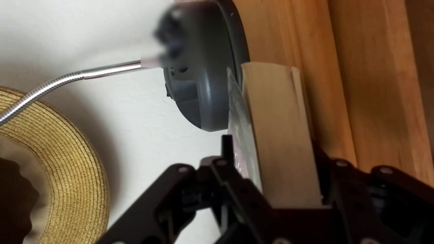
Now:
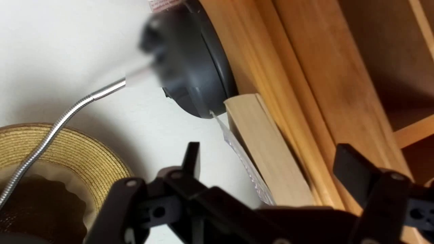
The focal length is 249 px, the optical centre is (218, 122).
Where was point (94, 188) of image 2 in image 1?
[55, 179]
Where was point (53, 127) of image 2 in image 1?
[25, 97]
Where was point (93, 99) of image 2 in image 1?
[82, 77]
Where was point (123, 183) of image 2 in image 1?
on the gripper
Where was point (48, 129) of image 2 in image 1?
[18, 98]
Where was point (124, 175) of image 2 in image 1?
[94, 171]
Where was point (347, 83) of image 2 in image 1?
[404, 135]
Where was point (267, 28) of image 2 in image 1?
[322, 49]
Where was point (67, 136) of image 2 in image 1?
[38, 111]
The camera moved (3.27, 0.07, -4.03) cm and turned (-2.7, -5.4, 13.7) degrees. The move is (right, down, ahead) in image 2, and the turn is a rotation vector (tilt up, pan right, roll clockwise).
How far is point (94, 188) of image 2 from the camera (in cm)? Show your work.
Same point in image 1: (55, 179)
Lens distortion: small
With the camera's turn undone = (55, 179) rotated by (2.7, 5.4, -13.7) degrees = (103, 196)
Parallax in x = 103 - 94 = 9 px, too small to triangulate
Depth ~ 38.9 cm
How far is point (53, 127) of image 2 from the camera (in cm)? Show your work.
Same point in image 1: (25, 97)
Lens distortion: small
With the camera's turn undone = (25, 97) rotated by (2.7, 5.4, -13.7) degrees = (58, 128)
Parallax in x = 58 - 53 = 5 px, too small to triangulate
Depth ~ 36.0 cm
